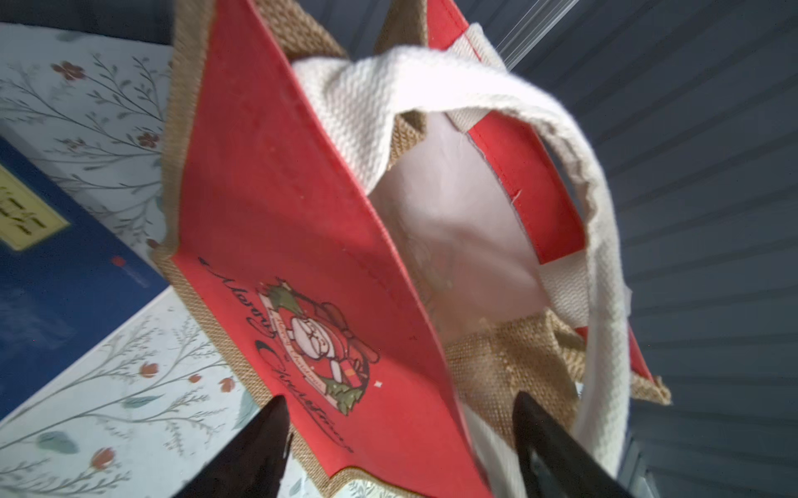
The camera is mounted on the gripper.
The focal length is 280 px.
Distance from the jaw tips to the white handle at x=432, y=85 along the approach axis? 3.0 cm
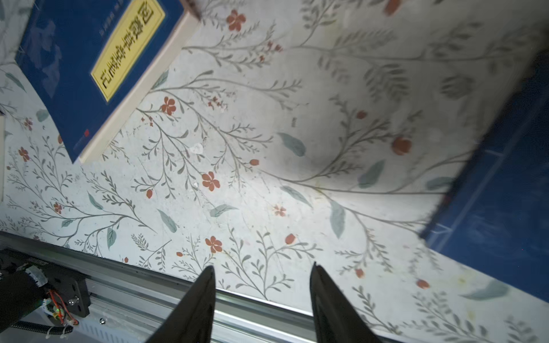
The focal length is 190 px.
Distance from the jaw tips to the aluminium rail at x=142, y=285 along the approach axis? 9.2 cm
